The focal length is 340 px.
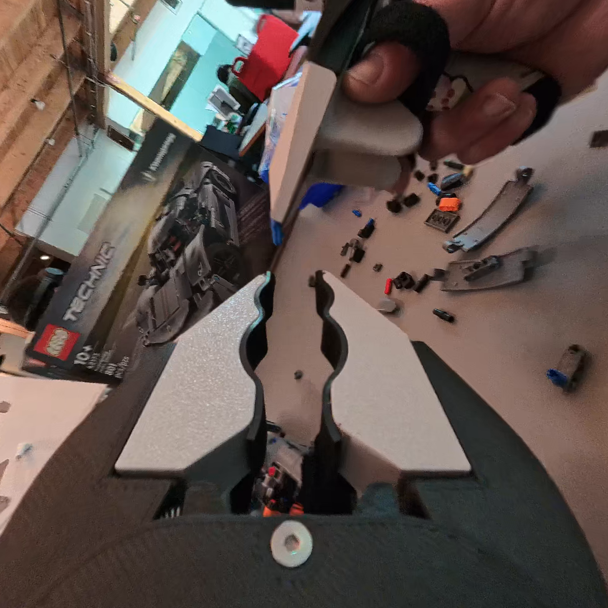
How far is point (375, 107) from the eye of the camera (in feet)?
0.51

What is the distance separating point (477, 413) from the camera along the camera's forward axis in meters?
0.07

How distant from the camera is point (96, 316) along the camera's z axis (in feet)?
1.51

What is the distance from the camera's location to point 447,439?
6.8 centimetres

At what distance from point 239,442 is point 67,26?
7213 millimetres

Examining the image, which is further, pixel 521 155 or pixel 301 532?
pixel 521 155

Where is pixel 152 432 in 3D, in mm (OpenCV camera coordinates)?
(-31, 27, 68)

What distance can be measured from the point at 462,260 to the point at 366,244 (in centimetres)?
13.8

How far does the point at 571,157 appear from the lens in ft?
0.73

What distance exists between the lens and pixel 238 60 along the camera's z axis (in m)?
2.40

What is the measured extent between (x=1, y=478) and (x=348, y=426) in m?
0.44

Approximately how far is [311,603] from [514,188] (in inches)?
10.74

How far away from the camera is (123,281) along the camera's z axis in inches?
18.81

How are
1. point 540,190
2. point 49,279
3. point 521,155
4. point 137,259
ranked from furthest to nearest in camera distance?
point 49,279, point 137,259, point 521,155, point 540,190

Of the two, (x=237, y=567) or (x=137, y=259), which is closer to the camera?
(x=237, y=567)

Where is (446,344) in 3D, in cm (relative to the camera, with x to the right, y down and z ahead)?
(9.8, 2.9, 23.4)

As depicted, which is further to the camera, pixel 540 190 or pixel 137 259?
pixel 137 259

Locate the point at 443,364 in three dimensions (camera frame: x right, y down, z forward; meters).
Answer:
(0.036, 0.016, 0.088)

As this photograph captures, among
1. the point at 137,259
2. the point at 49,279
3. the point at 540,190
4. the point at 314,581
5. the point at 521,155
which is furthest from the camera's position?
the point at 49,279

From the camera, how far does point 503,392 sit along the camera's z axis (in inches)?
7.49

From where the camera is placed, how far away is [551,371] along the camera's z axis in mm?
164

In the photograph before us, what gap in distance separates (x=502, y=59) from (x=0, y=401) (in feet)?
1.92
